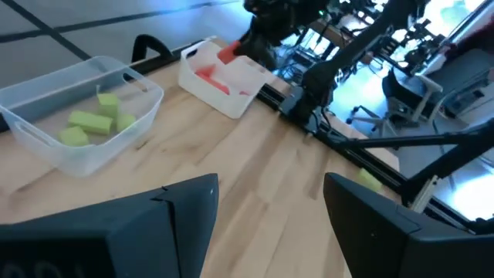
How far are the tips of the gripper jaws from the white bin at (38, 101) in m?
0.440 metres

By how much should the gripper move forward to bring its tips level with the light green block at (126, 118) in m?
0.361 metres

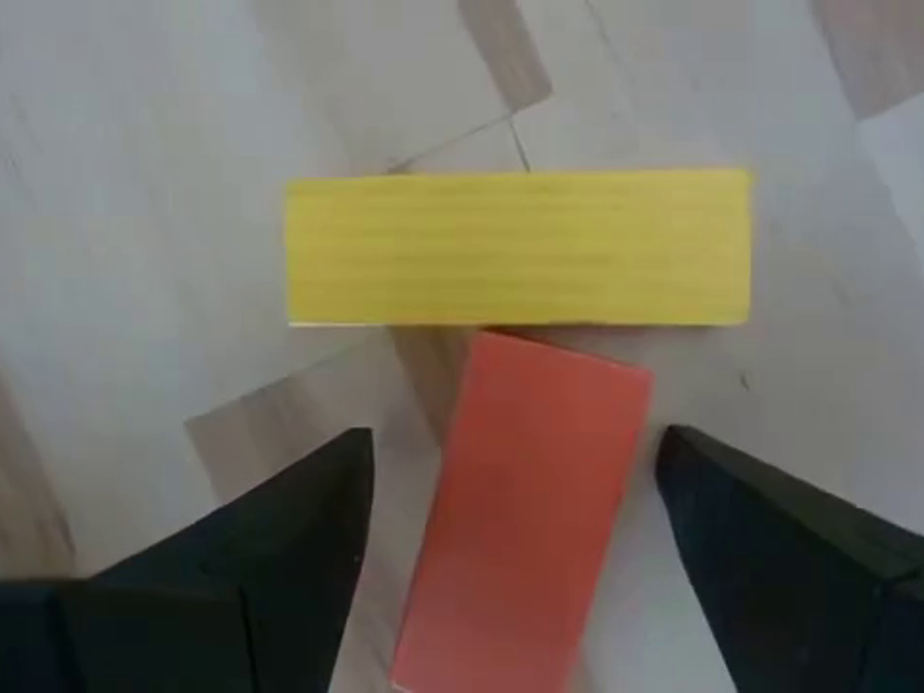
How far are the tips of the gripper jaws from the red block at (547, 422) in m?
0.025 metres

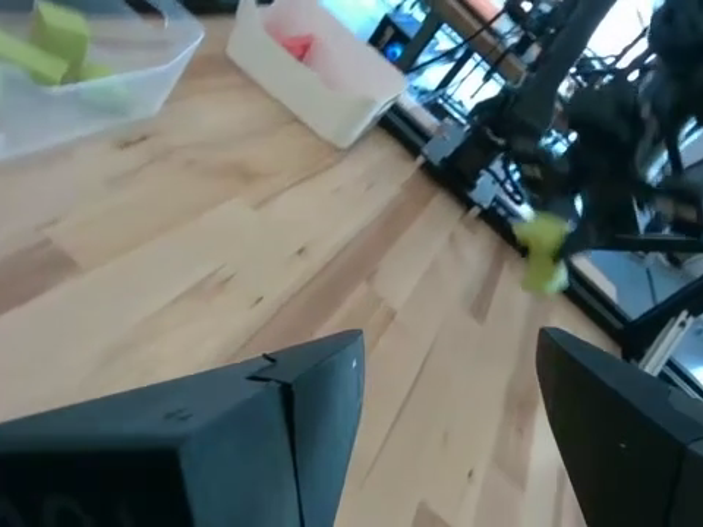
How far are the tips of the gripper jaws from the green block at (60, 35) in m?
0.412 metres

